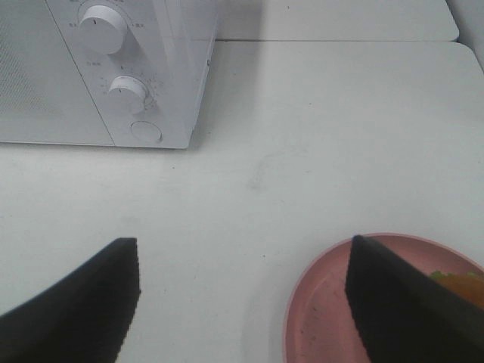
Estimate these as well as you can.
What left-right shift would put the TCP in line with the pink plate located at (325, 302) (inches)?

Right: 3.3 inches.

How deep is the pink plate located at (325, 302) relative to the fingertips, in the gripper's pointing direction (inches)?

7.3 inches.

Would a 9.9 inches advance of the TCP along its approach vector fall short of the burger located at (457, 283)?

No.

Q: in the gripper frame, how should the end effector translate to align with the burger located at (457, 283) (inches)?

Right: 6.3 inches, down: 4.2 inches.

